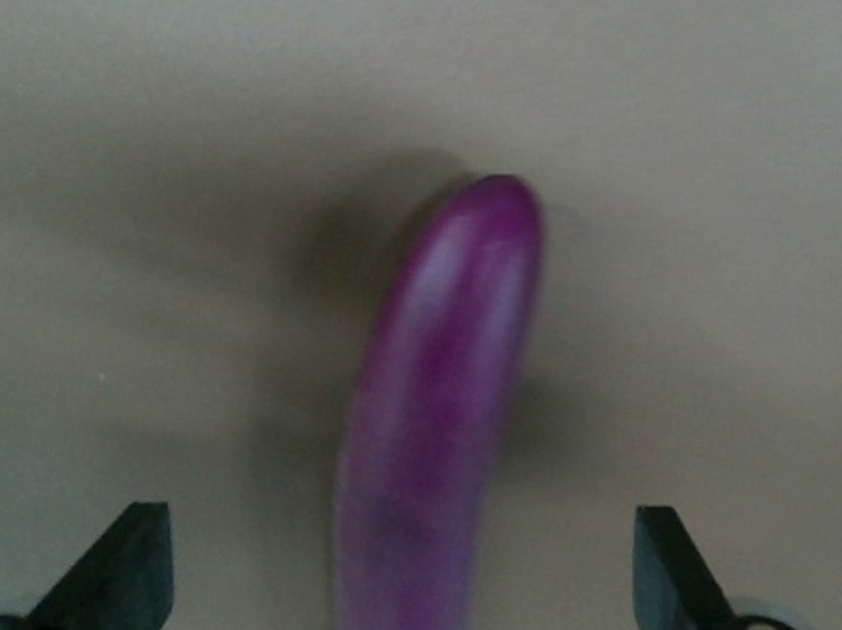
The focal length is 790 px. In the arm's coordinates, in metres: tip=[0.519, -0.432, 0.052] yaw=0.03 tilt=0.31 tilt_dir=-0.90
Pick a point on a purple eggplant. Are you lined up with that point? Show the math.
Purple eggplant: pixel (441, 364)
Where the gripper would land: (390, 448)
Gap right in the picture ≈ 0.013 m
Gap up in the picture ≈ 0.022 m
Picture right, in the arm's axes = (cos(yaw), sin(yaw)) = (cos(0.03), sin(0.03)) = (1.000, 0.030)
Picture up, in the arm's axes = (-sin(yaw), cos(yaw)) = (-0.030, 1.000)
Move = gap right × picture right + gap up × picture up = 0.013 × (1.000, 0.030) + 0.022 × (-0.030, 1.000) = (0.012, 0.022) m
Goal = tip + move = (0.519, -0.432) + (0.012, 0.022) = (0.531, -0.410) m
Length of the move = √(0.012² + 0.022²) = 0.025 m
Lined up (within 0.02 m)? 0.025 ≥ 0.02, so no
